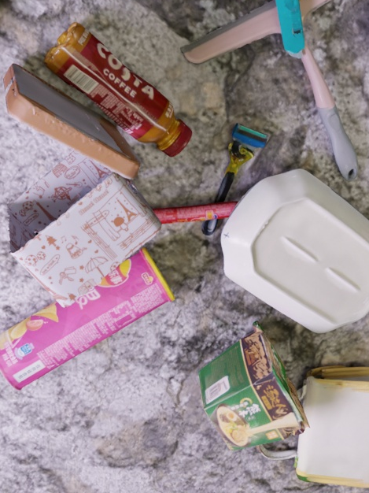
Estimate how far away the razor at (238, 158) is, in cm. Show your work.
Edges: (250, 128), (209, 236)
Real span parallel to the image plane ≈ 13.7 cm
Span in the image = √((250 − 209)² + (236 − 128)²) = 116 px
Focal length ≈ 720 px
Distance from the camera = focal length × real span / span in the image = 720 × 13.7 / 116 = 85.0 cm
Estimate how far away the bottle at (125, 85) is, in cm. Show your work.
Edges: (57, 40), (185, 147)
Real span parallel to the image plane ≈ 18.0 cm
Span in the image = √((185 − 57)² + (147 − 40)²) = 167 px
Distance from the camera = focal length × real span / span in the image = 720 × 18.0 / 167 = 77.6 cm
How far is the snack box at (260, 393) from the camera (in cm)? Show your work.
Edges: (234, 343), (283, 439)
Real span parallel to the image plane ≈ 13.6 cm
Span in the image = √((283 − 234)² + (439 − 343)²) = 108 px
Distance from the camera = focal length × real span / span in the image = 720 × 13.6 / 108 = 90.7 cm
